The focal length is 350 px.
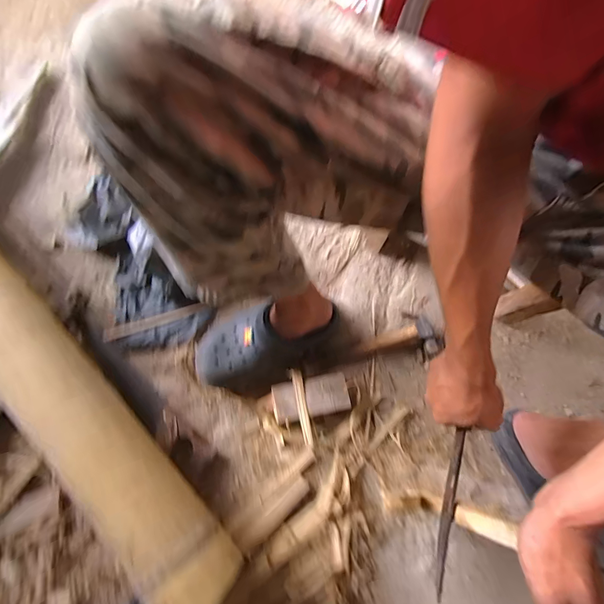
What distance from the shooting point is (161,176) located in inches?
11.87

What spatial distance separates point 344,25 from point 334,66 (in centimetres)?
76.9

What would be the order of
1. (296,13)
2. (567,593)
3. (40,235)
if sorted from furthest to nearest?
1. (296,13)
2. (40,235)
3. (567,593)

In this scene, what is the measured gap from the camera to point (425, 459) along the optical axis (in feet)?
1.967

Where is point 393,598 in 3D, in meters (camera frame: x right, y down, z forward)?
(0.140, 0.454, 0.530)

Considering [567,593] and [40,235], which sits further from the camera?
[40,235]

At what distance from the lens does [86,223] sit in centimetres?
66.6

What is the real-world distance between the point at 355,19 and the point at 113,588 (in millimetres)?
1259

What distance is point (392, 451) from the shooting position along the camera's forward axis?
0.602 m

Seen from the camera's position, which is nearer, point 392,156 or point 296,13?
point 392,156

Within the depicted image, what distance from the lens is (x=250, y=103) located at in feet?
0.879

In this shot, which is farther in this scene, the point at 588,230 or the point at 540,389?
the point at 540,389

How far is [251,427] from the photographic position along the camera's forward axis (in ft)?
1.957

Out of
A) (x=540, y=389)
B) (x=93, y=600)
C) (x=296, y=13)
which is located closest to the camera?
(x=93, y=600)

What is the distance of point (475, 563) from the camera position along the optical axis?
1.788 ft

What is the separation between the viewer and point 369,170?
31.6 centimetres

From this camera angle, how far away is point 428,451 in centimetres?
60.7

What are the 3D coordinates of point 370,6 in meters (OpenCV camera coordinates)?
(0.030, -0.130, 0.153)

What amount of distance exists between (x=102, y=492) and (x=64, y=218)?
552 millimetres

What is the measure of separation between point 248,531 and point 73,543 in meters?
0.282

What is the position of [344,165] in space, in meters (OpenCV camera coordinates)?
(0.038, -0.121, 0.308)

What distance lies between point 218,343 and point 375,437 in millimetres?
319

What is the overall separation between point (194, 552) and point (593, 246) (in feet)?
1.856
